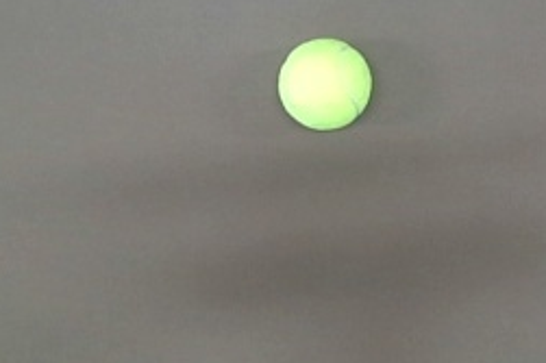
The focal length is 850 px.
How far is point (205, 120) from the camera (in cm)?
63.4
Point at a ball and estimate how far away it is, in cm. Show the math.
Pixel: (327, 85)
Endpoints: (277, 84), (373, 84)
Apparent size = 373 − 277 = 96 px
True size ≈ 6.8 cm
Distance from the camera = focal length × true size ÷ apparent size = 850 × 6.8 ÷ 96 = 60.2 cm
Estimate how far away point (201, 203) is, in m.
0.648
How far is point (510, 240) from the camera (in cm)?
65.6
